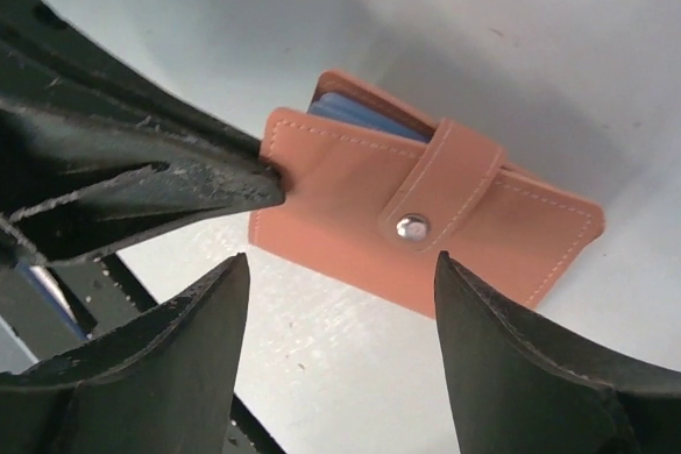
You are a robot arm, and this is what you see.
In the left-right direction, the card holder at (408,189) is displaced from the claw by 2.0 cm to the right.
The blue credit card at (335,107) sits 5.0 cm from the gripper's fingertips.
For the fingertips to be even with the card holder at (408,189), the arm must advance 1.7 cm.
